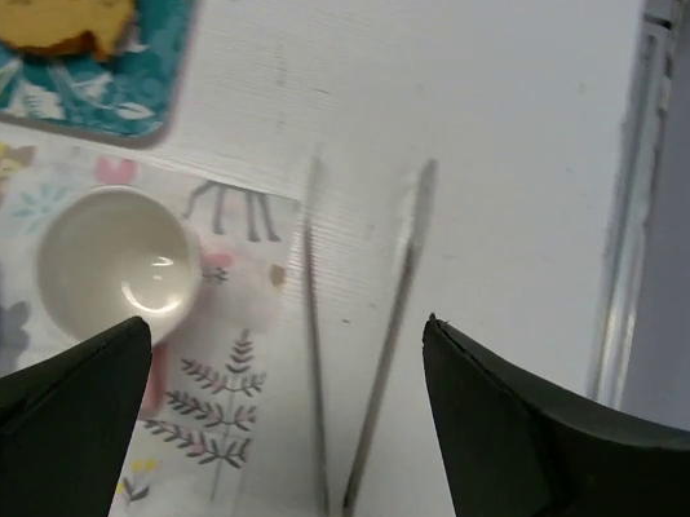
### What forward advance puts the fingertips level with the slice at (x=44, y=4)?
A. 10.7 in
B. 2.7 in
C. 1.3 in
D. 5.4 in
A.

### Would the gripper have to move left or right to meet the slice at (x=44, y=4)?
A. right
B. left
B.

